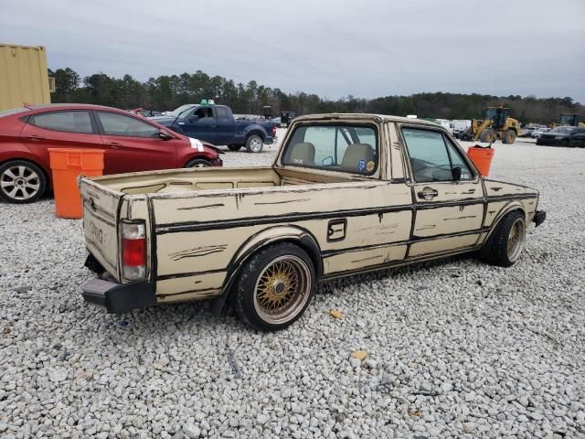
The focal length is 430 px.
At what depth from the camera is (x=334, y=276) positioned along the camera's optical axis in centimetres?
345

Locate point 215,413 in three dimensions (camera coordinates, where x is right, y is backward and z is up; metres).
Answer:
(-0.42, -2.33, -1.06)

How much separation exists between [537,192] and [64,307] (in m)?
5.10

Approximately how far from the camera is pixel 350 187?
3381mm

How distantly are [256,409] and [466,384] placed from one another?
1.32 m

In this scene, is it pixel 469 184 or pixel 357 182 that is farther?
pixel 469 184

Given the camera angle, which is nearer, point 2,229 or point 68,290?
point 68,290

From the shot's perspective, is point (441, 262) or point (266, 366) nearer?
point (266, 366)

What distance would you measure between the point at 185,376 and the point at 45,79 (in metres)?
10.3

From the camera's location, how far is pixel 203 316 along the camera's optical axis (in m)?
3.33

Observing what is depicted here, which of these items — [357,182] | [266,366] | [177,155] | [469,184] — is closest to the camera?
[266,366]

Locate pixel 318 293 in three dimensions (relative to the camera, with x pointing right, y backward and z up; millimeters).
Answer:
(236, -3893, -668)

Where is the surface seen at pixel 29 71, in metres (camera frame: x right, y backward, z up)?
(-6.16, -10.06, 3.46)

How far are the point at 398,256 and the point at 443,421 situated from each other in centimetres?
166

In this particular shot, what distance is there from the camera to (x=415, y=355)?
9.72 ft

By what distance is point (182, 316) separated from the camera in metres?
3.32

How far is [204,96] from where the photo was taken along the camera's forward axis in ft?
246

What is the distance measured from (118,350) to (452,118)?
236 feet

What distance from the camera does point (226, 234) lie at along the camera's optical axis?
2771mm

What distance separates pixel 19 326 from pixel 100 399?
1.13 metres

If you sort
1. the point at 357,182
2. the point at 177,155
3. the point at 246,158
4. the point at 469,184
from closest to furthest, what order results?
the point at 357,182, the point at 469,184, the point at 177,155, the point at 246,158

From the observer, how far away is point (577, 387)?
268cm

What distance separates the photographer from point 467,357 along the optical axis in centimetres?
296
